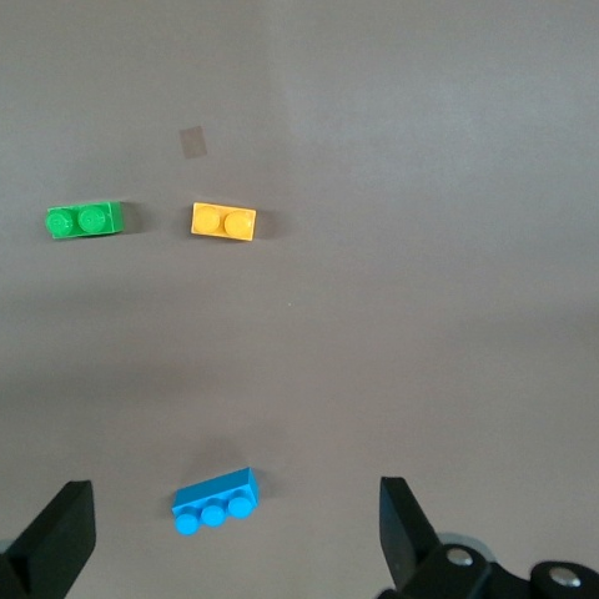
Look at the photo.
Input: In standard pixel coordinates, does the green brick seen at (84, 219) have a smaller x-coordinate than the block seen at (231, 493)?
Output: yes
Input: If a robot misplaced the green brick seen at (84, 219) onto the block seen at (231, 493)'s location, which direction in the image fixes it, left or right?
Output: left
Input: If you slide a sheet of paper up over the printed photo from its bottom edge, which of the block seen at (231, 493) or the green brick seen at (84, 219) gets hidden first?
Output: the block
